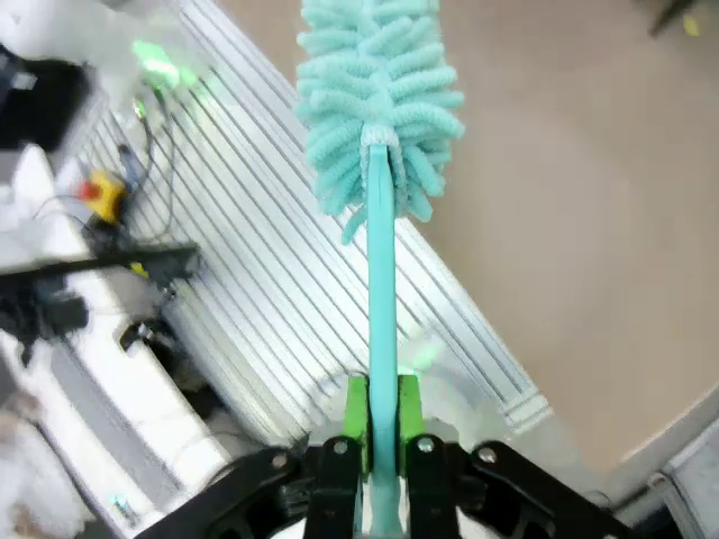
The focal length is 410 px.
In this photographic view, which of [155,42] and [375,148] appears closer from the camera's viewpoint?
[375,148]

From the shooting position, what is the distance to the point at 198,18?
2.058 ft

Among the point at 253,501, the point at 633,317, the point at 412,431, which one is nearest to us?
the point at 253,501

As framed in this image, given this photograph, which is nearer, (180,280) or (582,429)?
(582,429)

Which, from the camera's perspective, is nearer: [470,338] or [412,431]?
[412,431]

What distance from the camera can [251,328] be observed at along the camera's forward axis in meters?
0.69

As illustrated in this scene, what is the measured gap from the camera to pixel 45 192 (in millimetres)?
674

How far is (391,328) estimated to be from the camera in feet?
0.43

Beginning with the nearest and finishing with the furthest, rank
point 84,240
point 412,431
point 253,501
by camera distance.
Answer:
point 253,501, point 412,431, point 84,240

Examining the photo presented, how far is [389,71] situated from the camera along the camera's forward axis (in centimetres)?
13.7

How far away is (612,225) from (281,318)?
1.700ft

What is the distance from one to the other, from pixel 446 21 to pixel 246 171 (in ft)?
1.32

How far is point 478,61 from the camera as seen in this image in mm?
397

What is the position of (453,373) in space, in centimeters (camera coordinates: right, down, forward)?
(14.4, 14.4, 59.7)

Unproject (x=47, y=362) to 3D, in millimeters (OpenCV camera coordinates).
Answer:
(-731, 195, 738)

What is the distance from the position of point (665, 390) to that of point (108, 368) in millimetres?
930

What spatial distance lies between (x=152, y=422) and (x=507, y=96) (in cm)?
78.4

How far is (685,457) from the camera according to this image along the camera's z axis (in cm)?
110.9

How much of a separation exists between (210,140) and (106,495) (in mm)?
888

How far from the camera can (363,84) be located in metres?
0.14

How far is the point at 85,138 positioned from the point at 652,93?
1058mm

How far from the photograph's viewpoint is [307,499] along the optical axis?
9.9 cm

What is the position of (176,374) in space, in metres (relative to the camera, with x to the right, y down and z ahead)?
(-0.342, 0.179, 0.695)
